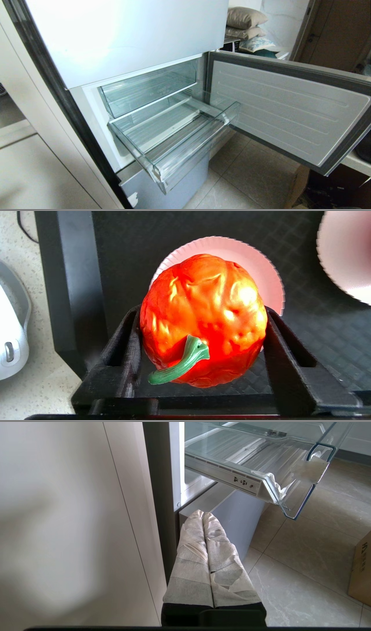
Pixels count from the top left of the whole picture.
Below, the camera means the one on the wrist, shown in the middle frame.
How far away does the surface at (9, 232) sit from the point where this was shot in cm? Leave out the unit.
21.0
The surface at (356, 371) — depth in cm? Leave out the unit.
14.1
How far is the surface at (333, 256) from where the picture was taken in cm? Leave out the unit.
13.1
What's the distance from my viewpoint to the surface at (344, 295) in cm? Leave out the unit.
14.0
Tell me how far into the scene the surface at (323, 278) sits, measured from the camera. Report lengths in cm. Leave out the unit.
14.2
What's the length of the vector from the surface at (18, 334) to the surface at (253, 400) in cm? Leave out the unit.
24.1
